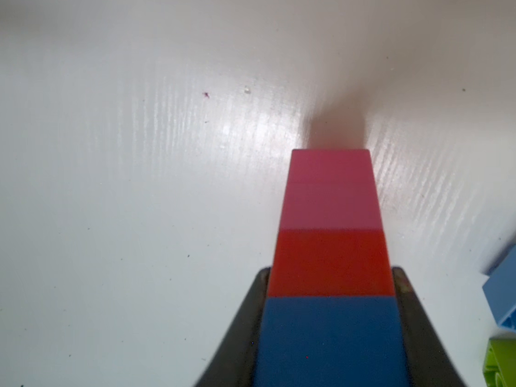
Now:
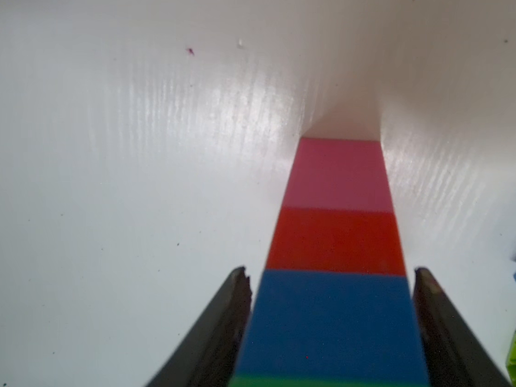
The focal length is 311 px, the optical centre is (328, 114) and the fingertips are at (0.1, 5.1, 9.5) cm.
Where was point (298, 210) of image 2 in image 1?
[295, 231]
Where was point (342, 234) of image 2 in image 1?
[336, 255]
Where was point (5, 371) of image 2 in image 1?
[23, 374]
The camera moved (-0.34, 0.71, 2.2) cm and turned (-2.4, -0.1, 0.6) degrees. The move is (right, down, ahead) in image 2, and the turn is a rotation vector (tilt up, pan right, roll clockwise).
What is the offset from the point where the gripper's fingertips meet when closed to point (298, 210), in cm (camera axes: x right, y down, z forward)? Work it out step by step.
Same point in image 1: (295, 231)
Lens distortion: small
With the camera's turn undone = (295, 231) rotated by (2.4, 0.1, -0.6) degrees = (297, 217)
Disparity in y = 217 - 210 = 7 px, too small to triangulate
Depth by eye ≈ 8.5 cm
Right of the camera ≈ -0.8 cm
Down from the camera ≈ 2.4 cm
Offset = (right, down, depth) - fingertips = (-0.8, 2.4, 8.5) - (0.1, 5.1, 9.5) = (-0.9, -2.7, -1.0) cm
Between the fingers? no
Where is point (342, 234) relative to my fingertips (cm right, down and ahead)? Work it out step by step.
Same point in image 1: (336, 255)
Lens distortion: small
With the camera's turn undone = (336, 255) rotated by (2.4, 0.1, -0.6) degrees = (338, 239)
Disparity in y = 239 - 234 = 5 px, too small to triangulate
Depth by eye ≈ 7.9 cm
Right of the camera ≈ 0.4 cm
Down from the camera ≈ 2.8 cm
Offset = (right, down, depth) - fingertips = (0.4, 2.8, 7.9) - (0.1, 5.1, 9.5) = (0.3, -2.3, -1.6) cm
Between the fingers? no
